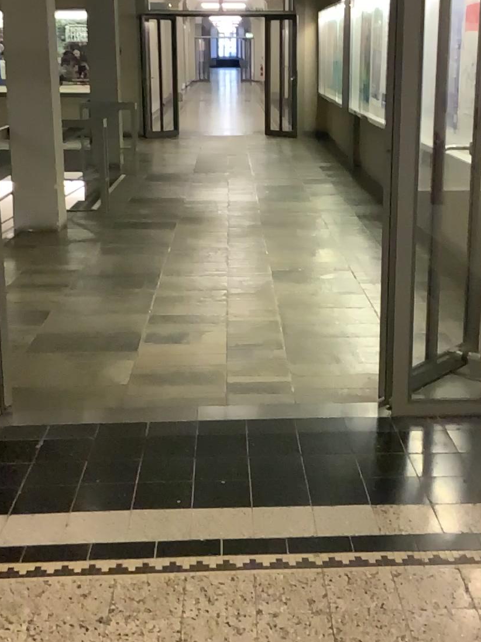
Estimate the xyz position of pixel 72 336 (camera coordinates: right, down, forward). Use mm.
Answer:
(-870, 77, 4879)

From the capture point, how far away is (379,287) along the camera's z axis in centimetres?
416

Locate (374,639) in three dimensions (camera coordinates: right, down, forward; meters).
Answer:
(0.35, 0.82, 2.47)

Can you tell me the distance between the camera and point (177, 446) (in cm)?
367

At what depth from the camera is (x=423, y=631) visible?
250 cm

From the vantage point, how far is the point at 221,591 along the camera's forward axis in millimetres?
2703

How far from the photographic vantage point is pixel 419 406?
3.97 meters

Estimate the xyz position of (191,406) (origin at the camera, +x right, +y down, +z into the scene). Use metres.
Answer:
(-0.21, 0.37, 4.06)

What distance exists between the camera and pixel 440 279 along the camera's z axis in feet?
14.1

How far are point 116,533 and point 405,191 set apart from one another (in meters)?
1.86

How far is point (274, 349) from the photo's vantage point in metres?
4.70

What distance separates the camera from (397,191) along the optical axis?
12.8 ft

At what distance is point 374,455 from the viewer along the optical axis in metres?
3.56
